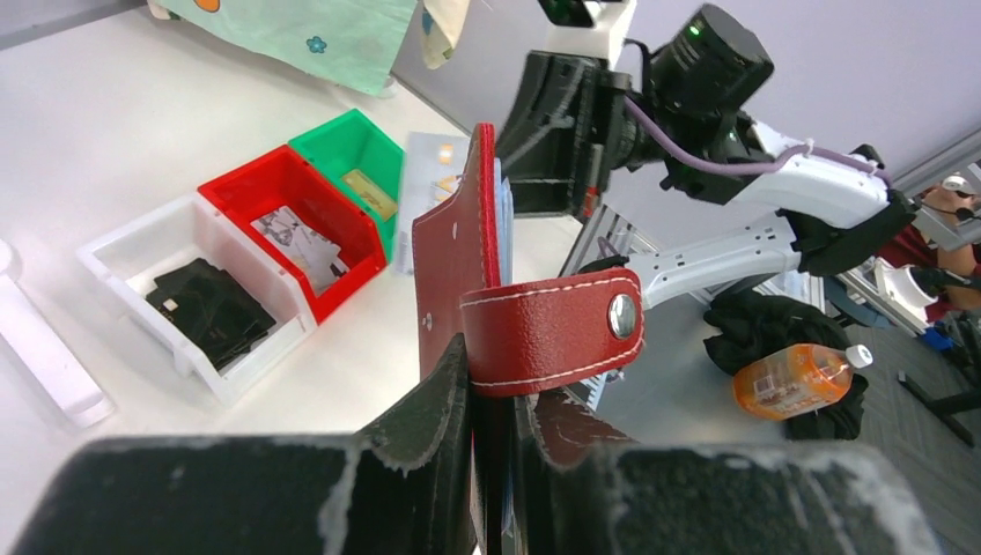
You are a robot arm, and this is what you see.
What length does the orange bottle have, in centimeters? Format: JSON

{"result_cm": 20.3}

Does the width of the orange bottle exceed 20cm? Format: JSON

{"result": false}

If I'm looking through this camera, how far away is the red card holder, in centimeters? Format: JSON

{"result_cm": 9.6}

